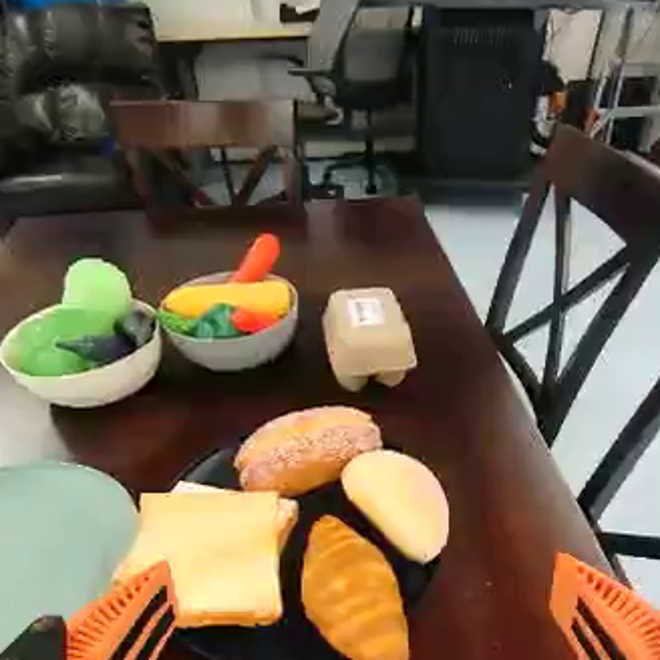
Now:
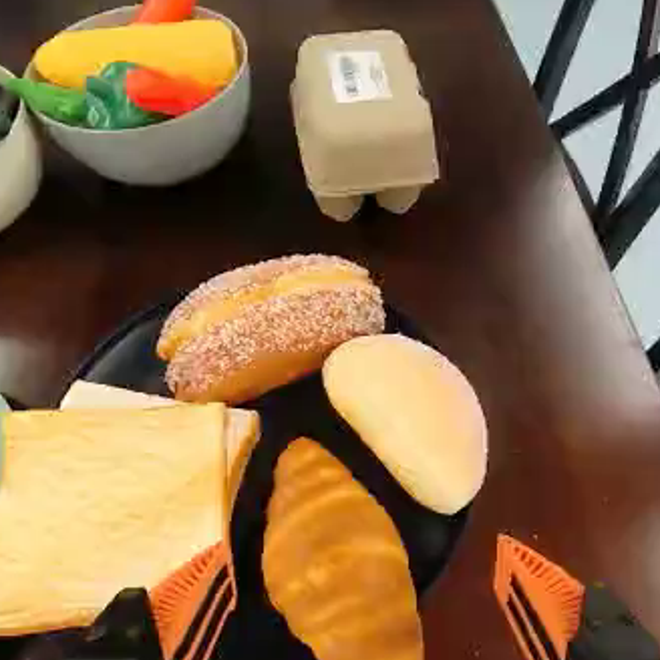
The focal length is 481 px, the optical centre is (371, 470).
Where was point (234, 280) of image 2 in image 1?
[286, 420]
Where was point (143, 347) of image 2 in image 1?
[223, 462]
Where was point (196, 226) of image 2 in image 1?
[256, 394]
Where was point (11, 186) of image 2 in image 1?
[143, 368]
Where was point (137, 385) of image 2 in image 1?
[220, 483]
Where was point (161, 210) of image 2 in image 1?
[234, 385]
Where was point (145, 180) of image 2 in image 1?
[225, 367]
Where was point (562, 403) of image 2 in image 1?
[502, 499]
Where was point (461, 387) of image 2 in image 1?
[429, 479]
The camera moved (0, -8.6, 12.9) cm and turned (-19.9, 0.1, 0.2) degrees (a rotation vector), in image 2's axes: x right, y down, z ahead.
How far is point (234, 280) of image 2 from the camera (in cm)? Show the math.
Match in image 1: (286, 420)
Lens distortion: small
Without the rotation = (286, 420) rotated by (19.9, -0.1, -0.2) degrees = (276, 237)
Shift in y = 237 - 280 = -43 px
Pixels from centre = 237 - 470 = -233 px
Depth = (focal length * move down - pixels from centre * move ahead) / shift = (481 * (-8.6) - (-233) * 12.9) / (-43) = (-4136.6 - (-3005.7)) / (-43) = -1130.9 / (-43) = 26.3 cm
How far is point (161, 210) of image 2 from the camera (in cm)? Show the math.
Match in image 1: (234, 385)
Lens distortion: small
Without the rotation = (234, 385) rotated by (19.9, -0.1, -0.2) degrees = (214, 194)
Shift in x = 214 - 161 = 53 px
Pixels from centre = 214 - 371 = -157 px
Depth = (focal length * move right - pixels from centre * move ahead) / shift = (481 * 0 - (-157) * 12.9) / 53 = (0 - (-2025.3)) / 53 = 2025.3 / 53 = 38.2 cm
